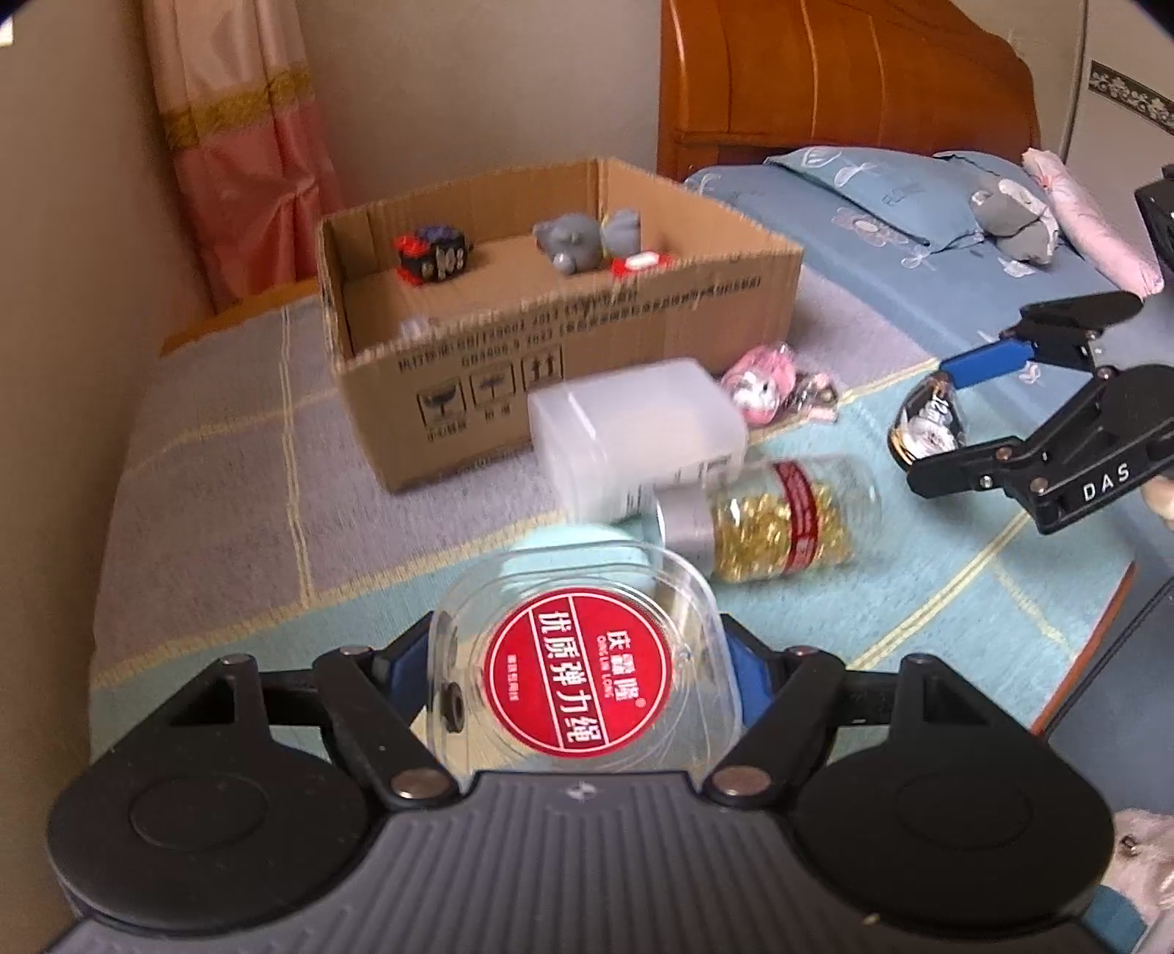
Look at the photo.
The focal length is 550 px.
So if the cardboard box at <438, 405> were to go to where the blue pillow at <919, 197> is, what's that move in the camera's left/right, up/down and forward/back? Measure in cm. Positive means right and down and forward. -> [69.6, -51.6, 54.0]
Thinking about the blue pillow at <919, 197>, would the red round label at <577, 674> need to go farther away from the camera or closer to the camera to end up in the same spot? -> farther
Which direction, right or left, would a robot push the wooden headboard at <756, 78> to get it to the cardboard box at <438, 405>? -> left
